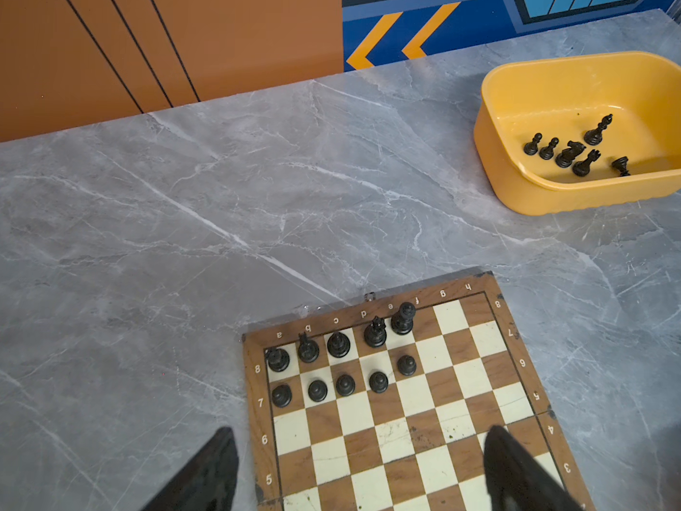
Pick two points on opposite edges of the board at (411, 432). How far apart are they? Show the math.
Actual span: about 23.9 cm
Endpoints: (255, 470), (548, 399)
Span in the image = sqrt((548 - 255)^2 + (470 - 399)^2) = 301 px
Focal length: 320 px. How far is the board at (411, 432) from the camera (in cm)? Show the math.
Depth = focal length * actual span / span in the image = 320 * 23.9 / 301 = 25.4 cm
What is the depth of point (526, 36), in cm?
49.5
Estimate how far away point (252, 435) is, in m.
0.254
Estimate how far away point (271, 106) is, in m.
0.420
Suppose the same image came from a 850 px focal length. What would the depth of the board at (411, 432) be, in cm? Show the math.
Depth = focal length * actual span / span in the image = 850 * 23.9 / 301 = 67.5 cm
